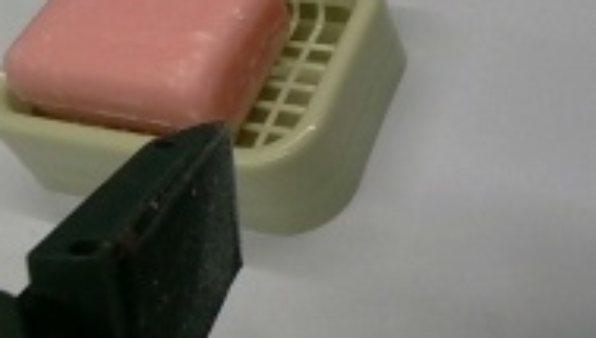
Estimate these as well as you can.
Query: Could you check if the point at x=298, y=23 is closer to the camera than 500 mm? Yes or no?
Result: yes
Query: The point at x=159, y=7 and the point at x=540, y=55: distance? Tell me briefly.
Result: 121 mm
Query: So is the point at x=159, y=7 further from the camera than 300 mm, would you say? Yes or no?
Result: no
